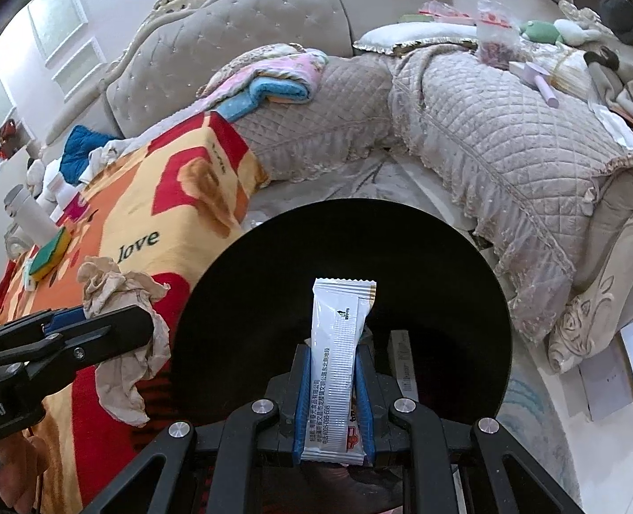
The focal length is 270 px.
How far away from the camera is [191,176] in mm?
284

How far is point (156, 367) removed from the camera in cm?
10.4

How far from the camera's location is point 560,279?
1.138ft

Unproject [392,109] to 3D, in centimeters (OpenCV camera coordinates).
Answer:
(27.6, -56.6, 90.3)

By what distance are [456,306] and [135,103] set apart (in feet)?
6.00

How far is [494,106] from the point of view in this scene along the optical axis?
0.45 m

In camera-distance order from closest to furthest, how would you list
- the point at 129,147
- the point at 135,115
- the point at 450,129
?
the point at 450,129
the point at 129,147
the point at 135,115

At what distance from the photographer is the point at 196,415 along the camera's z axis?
134 mm

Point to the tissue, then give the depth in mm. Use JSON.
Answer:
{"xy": [126, 389], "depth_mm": 88}

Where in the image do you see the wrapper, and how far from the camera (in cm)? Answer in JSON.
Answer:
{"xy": [340, 360], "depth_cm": 10.7}

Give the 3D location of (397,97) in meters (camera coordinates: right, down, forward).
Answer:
(0.287, -0.592, 0.850)

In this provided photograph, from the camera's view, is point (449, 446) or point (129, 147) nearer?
point (449, 446)

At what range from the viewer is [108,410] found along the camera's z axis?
77 mm

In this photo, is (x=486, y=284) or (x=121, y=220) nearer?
(x=486, y=284)

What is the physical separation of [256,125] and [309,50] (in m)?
0.42

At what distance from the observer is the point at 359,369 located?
97mm

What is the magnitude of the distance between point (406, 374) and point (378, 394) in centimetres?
18.4

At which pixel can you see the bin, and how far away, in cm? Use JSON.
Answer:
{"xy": [457, 302], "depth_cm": 16.9}

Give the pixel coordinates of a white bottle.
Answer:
(28,211)

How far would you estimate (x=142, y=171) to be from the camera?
0.36 metres

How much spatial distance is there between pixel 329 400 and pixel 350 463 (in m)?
0.03

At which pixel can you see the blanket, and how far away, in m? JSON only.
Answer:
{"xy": [155, 218], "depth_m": 0.235}
